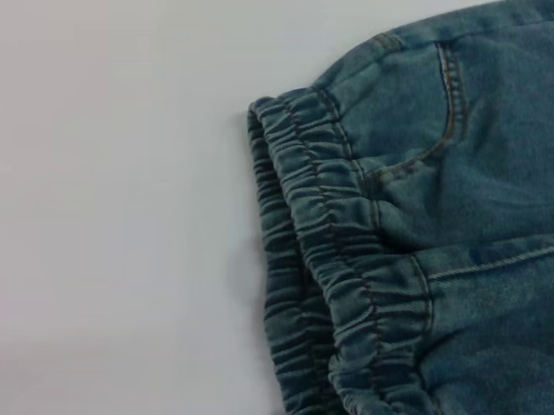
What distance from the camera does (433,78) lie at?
0.309m

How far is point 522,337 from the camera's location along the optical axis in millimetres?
237

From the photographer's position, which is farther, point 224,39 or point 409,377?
point 224,39

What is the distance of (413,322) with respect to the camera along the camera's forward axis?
0.769ft

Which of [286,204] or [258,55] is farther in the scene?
[258,55]

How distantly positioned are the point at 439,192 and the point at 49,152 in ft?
0.708

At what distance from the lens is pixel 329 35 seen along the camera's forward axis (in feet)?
1.124

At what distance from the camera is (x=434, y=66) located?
12.29 inches

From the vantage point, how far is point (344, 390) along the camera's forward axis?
22.5cm

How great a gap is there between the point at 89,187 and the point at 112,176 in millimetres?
13

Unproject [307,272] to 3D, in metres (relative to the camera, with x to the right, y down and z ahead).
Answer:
(0.014, 0.030, 0.250)

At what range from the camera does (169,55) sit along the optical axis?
34.2 centimetres

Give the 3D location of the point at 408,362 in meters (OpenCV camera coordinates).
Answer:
(0.057, 0.067, 0.234)

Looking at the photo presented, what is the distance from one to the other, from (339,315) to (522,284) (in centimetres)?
8.5

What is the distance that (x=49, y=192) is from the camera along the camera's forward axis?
0.974ft

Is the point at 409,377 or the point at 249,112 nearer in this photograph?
the point at 409,377

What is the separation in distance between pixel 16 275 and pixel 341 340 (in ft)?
0.546

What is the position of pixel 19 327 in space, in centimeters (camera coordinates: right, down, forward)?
(-12.4, 5.8, 26.2)

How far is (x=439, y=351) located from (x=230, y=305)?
3.82 inches

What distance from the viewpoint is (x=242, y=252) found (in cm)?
27.4

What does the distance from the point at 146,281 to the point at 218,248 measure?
0.128ft
